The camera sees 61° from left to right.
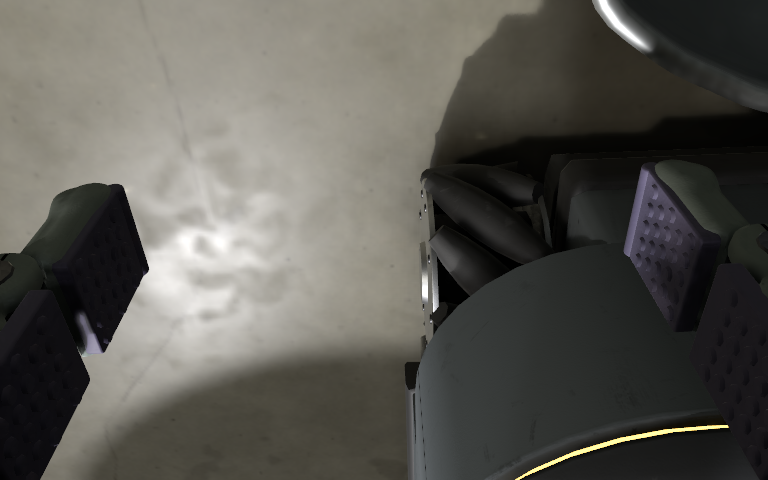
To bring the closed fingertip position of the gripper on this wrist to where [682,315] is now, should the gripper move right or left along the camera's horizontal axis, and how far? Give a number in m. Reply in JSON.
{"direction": "right", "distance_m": 0.055}

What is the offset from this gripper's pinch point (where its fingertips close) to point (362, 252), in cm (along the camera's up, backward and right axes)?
(-1.4, -30.8, -1.5)

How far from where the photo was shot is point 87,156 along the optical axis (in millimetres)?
402

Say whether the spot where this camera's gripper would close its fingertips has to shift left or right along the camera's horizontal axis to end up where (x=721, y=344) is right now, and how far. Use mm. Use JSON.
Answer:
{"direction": "right", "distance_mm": 55}

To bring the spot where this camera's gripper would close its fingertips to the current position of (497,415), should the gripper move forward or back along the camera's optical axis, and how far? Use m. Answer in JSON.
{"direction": "forward", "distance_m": 0.099}

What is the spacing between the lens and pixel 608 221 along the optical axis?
0.965 feet

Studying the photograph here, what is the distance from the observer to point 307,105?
384 mm

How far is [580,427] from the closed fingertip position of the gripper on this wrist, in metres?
0.119

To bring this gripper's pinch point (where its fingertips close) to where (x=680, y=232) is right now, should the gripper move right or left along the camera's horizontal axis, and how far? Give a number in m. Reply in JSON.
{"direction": "right", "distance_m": 0.054}

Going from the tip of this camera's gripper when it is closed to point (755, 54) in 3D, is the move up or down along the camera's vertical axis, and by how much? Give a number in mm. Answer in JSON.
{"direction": "up", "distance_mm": 75}

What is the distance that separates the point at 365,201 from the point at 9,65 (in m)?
0.222

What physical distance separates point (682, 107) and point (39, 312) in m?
0.380

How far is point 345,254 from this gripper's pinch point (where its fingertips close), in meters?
0.310

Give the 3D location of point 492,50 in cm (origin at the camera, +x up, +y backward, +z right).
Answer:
(10.7, -36.6, 6.2)

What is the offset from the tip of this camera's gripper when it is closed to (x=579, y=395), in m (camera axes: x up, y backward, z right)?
(-0.059, -0.083, 0.068)

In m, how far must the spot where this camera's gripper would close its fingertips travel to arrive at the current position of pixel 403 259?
0.313

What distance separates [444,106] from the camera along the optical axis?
1.265 feet

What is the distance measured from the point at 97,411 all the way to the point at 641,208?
20.59 inches

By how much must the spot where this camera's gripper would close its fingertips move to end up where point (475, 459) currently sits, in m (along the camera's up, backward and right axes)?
(-0.086, -0.096, 0.034)

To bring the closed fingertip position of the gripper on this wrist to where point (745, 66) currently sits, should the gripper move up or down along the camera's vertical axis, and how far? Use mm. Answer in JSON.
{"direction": "up", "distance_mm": 68}
